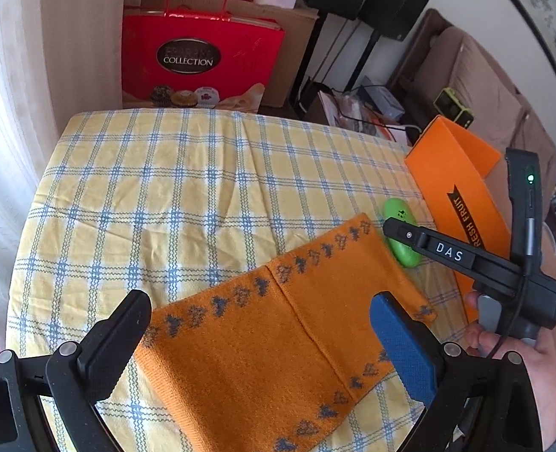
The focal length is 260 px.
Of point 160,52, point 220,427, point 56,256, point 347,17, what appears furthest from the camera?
point 347,17

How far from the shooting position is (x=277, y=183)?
0.808 ft

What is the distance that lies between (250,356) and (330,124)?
1.781 feet

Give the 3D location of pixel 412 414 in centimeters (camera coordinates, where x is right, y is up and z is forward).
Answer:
(11.6, -15.8, 15.8)

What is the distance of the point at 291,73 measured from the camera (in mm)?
555

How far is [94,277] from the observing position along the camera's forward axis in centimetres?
14.7

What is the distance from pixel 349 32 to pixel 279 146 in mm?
797

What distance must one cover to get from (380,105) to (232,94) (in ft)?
2.006

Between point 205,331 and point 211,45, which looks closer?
point 205,331

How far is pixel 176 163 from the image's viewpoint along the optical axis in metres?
0.218

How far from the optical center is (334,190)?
0.266 metres

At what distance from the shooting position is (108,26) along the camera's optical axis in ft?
0.699

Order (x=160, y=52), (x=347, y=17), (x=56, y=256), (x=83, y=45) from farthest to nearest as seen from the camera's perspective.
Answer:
(x=347, y=17) → (x=160, y=52) → (x=83, y=45) → (x=56, y=256)

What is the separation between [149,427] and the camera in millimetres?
110

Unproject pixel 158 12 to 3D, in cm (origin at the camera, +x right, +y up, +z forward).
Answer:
(-19.6, 36.2, 30.2)

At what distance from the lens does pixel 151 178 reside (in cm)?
20.3

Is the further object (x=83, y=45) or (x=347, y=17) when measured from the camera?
(x=347, y=17)

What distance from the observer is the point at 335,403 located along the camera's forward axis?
14.0cm

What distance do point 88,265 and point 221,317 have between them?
102mm

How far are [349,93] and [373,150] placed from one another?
1.331ft

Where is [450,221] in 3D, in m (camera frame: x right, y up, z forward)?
(0.214, 0.004, 0.275)

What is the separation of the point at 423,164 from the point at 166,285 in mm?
344

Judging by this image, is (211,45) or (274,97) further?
(274,97)
